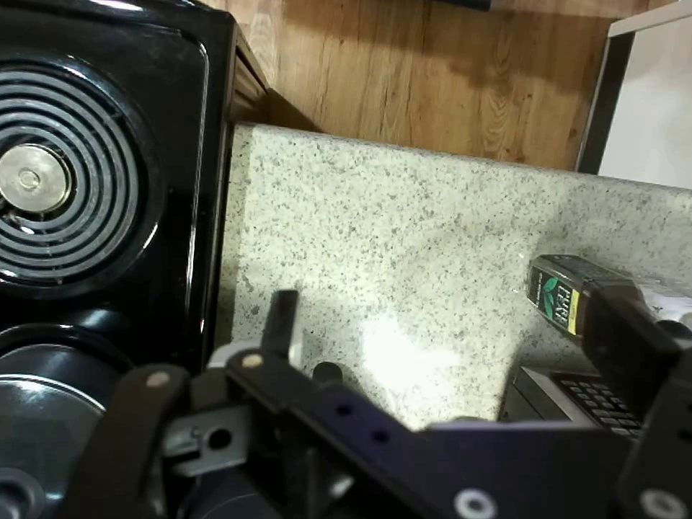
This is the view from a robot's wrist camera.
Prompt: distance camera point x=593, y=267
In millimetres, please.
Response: Point x=593, y=267 sits about 573 mm away.

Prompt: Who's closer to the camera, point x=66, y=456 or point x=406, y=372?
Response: The nearer one is point x=66, y=456.

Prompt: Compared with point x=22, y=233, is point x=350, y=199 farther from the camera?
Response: yes

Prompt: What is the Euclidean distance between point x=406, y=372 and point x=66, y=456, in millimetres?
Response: Best guess: 369 mm.

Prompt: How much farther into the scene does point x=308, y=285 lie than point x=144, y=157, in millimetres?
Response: Around 108 mm deeper.

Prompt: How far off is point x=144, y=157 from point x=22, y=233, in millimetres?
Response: approx 134 mm

